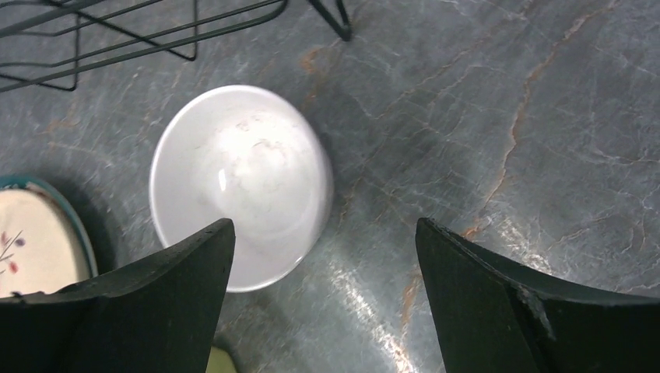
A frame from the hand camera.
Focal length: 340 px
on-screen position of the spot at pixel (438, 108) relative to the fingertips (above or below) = Above.
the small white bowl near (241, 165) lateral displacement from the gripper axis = 0.057 m left.
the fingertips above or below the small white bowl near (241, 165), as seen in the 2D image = Below.
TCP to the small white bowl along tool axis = 0.075 m.
